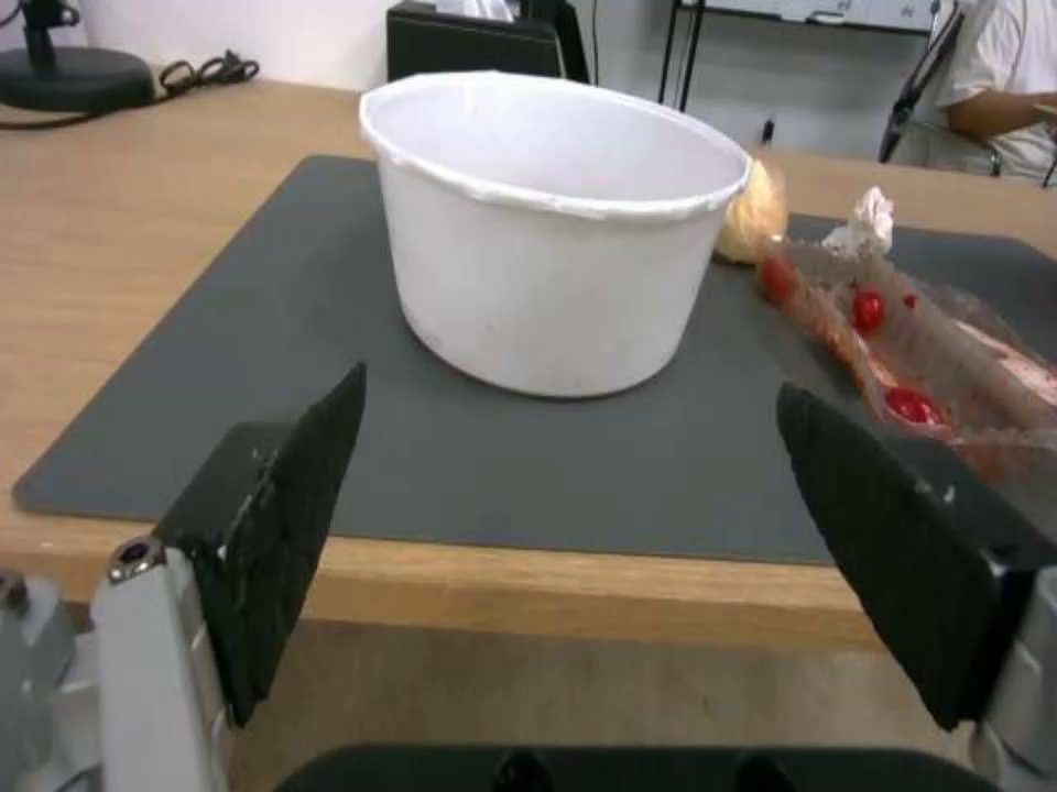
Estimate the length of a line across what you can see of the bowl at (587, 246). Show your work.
True span: about 18.3 cm
Endpoints: (382, 195), (704, 276)
Apparent span = sqrt((704 - 382)^2 + (276 - 195)^2) = 332 px
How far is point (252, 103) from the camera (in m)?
0.670
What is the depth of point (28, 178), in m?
0.444
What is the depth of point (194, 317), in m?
0.328
